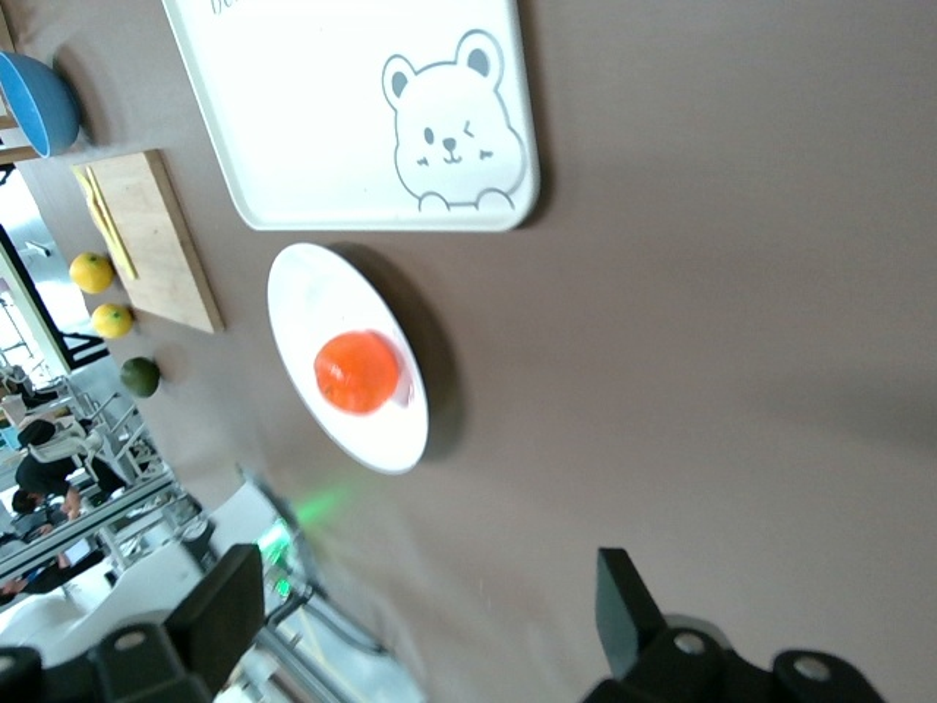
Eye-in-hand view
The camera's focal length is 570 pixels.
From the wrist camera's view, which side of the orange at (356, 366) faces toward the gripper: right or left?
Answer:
Right.
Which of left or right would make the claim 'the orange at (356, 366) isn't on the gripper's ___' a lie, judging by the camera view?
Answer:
Left.
